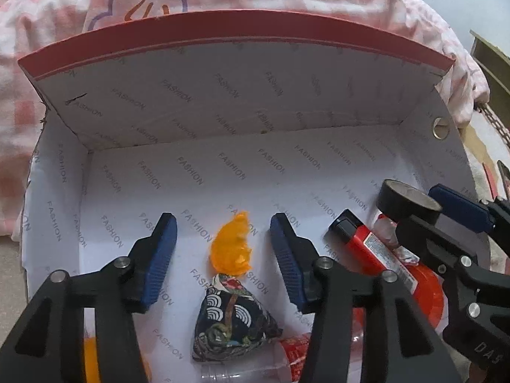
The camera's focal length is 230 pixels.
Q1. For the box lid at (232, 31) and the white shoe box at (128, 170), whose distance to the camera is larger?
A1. white shoe box

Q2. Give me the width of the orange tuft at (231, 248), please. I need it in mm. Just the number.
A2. 19

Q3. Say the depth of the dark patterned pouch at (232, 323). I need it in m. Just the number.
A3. 0.075

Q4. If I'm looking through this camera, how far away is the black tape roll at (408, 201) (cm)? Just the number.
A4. 9.5

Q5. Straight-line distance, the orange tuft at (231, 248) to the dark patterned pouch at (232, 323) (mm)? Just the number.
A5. 39

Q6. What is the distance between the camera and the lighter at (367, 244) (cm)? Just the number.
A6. 10.4

